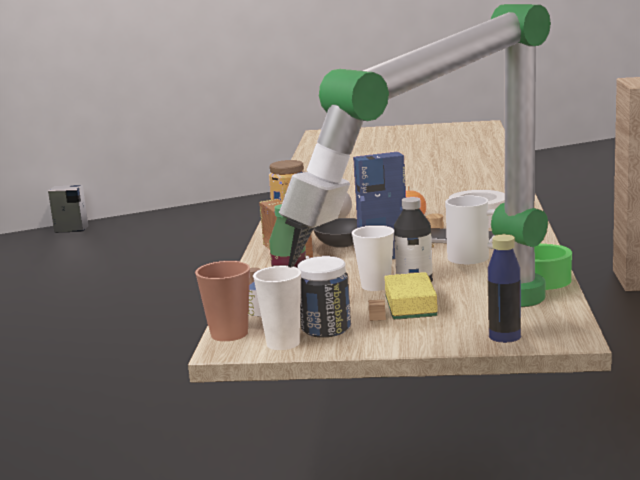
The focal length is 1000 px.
Do you think the cup at (279, 305) or the bowl at (337, 228) is closer to the camera? the cup
Is the surface at (141, 257) nearer the camera than the surface at (505, 287) is? no
Find the distance between the cube at (376, 310) and the camera. Use m. ~1.52 metres
the depth at the surface at (526, 103)? Use m. ~1.45 metres
distance from camera to the surface at (501, 170)? Use m. ~2.38 metres
Need depth of the surface at (5, 428) from the camera. Use m. ~2.67 metres
i need the depth for the surface at (277, 352)
Use m. ~1.43 metres
The surface at (437, 233) is how far from the camera? Use m. ~1.90 metres
